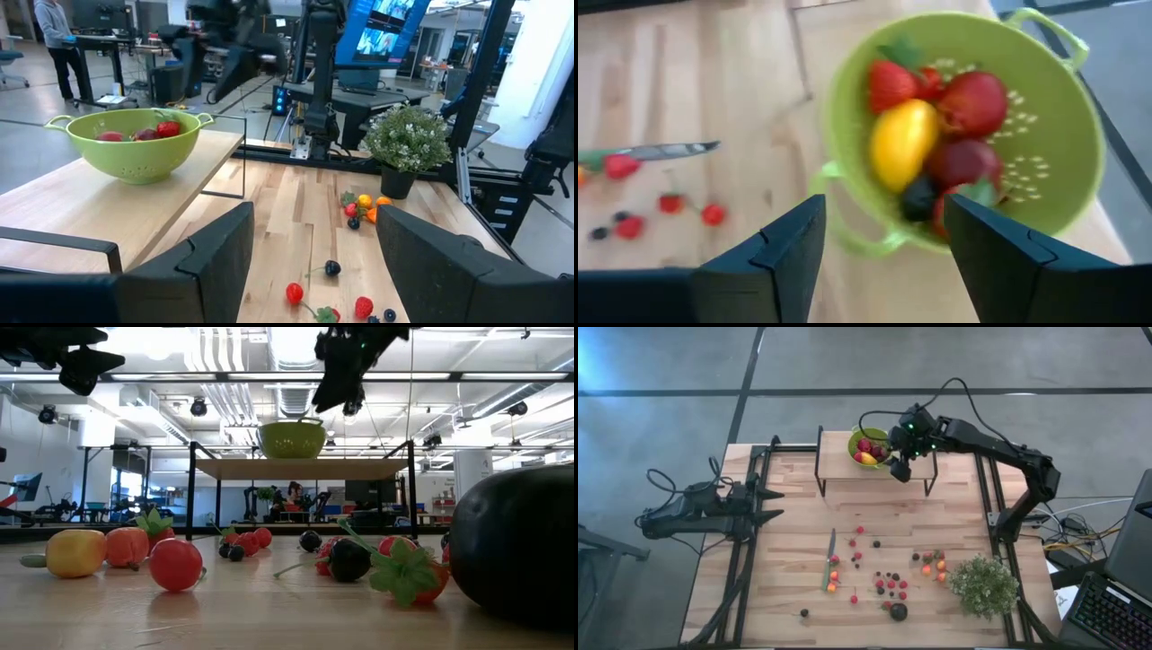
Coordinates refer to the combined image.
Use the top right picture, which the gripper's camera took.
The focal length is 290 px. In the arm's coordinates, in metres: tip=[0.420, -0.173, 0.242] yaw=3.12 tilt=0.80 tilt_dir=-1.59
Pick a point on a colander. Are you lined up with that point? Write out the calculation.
Colander: pixel (1063, 161)
Where the gripper would land, going straight down: (887, 228)
Error right in the picture: about 0.106 m
Error up in the picture: about 0.041 m
Picture right, in the arm's axes = (cos(yaw), sin(yaw)) = (cos(3.12), sin(3.12)) = (-1.000, 0.022)
Picture up, in the arm's axes = (-sin(yaw), cos(yaw)) = (-0.022, -1.000)
Move = error right * picture right + error up * picture up = 0.106 * (-1.000, 0.022) + 0.041 * (-0.022, -1.000) = (-0.107, -0.039) m
New position = tip + move = (0.420, -0.173) + (-0.107, -0.039) = (0.313, -0.212) m
Distance to move = sqrt((-0.107)^2 + (-0.039)^2) = 0.114 m
Lined up (within 0.02 m)? 0.114 >= 0.02, so no
